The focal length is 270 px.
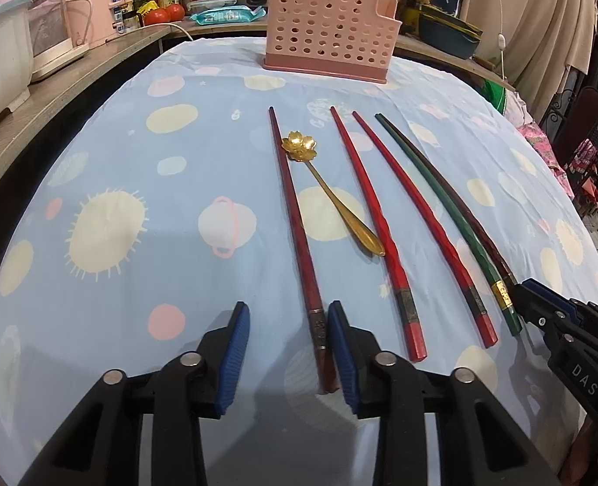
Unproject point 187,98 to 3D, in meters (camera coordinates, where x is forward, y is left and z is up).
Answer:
(0.239, 0.117, 0.155)

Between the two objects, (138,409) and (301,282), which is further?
(301,282)

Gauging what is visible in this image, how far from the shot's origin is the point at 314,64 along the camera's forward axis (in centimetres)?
30.5

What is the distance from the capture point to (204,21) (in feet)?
1.598

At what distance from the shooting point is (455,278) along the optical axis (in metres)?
0.146

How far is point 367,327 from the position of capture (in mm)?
125

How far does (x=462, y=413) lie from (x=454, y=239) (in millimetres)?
140

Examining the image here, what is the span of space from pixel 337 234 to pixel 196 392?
116mm

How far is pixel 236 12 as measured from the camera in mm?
492

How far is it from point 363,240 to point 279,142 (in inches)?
4.16

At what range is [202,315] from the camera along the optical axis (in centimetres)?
12.0

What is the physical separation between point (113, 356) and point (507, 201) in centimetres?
32.7

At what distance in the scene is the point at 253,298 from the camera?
0.421 feet

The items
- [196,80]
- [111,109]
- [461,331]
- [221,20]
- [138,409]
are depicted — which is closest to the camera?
[138,409]

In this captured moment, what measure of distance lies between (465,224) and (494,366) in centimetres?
10.4

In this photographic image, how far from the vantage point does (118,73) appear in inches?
11.69

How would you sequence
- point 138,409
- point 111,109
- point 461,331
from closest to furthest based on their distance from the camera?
1. point 138,409
2. point 461,331
3. point 111,109

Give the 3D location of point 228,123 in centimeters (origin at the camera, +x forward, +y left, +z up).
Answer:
(21.4, 6.2, 10.6)

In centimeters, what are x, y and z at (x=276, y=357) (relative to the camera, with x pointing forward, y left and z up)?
(11.3, 1.0, -5.2)

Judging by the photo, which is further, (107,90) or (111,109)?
(107,90)

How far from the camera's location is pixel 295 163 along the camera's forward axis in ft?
0.625

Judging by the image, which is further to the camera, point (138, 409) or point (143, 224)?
point (143, 224)

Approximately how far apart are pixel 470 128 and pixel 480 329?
283mm
